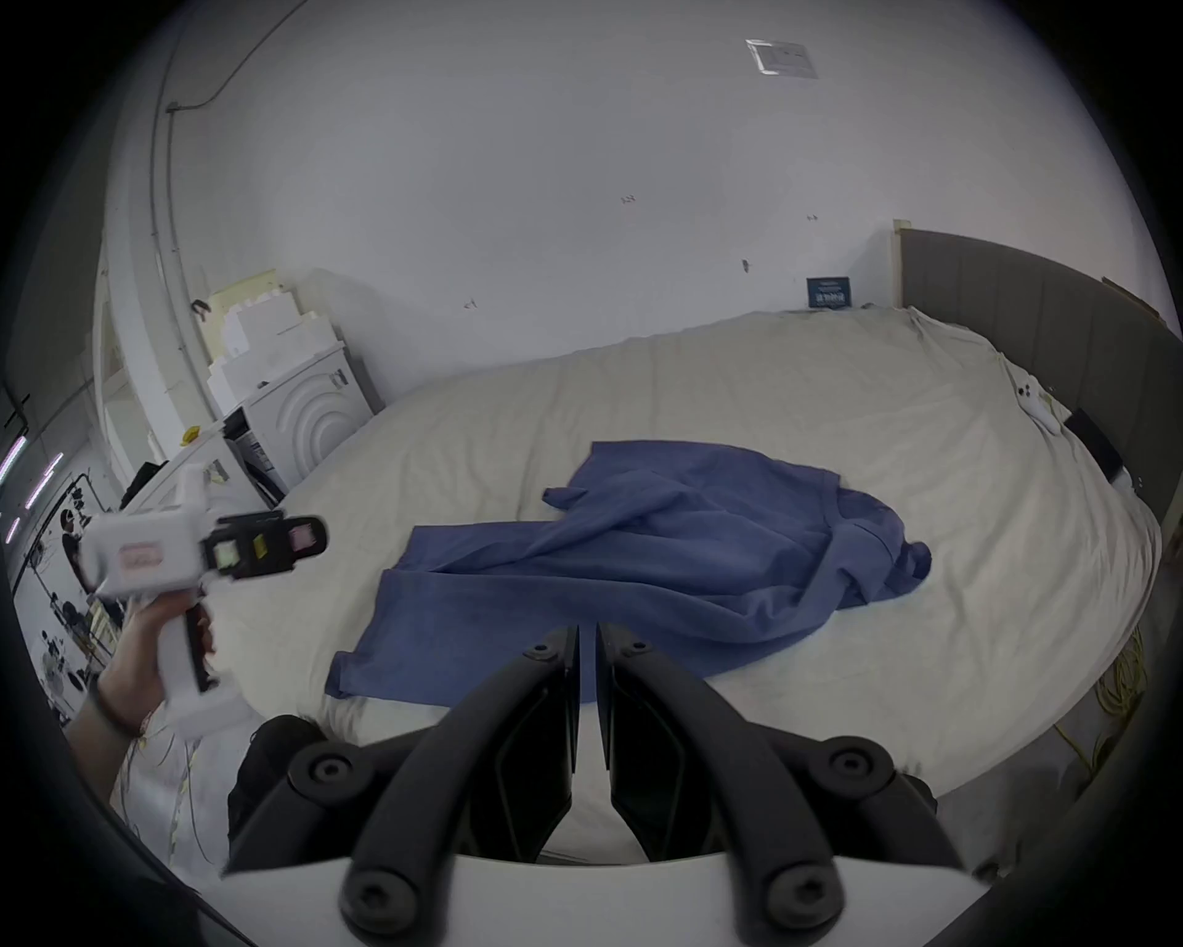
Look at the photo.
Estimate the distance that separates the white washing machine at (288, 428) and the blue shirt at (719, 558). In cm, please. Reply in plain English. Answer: Going straight from the white washing machine at (288, 428) to the blue shirt at (719, 558) covers 135.5 cm.
